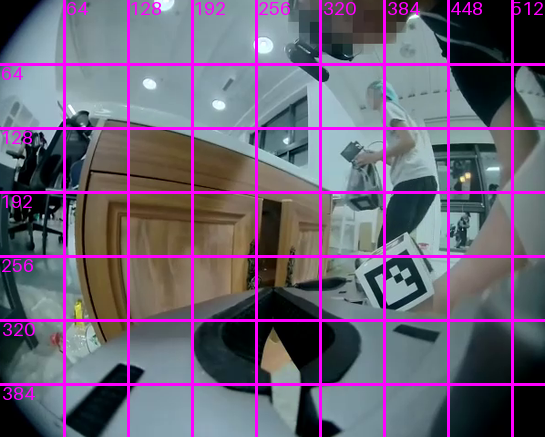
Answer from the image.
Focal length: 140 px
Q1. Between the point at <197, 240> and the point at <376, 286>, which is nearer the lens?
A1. the point at <376, 286>

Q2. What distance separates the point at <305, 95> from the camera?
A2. 359 centimetres

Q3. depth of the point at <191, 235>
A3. 18 centimetres

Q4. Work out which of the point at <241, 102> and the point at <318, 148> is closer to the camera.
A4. the point at <318, 148>

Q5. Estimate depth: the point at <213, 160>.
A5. 19 centimetres

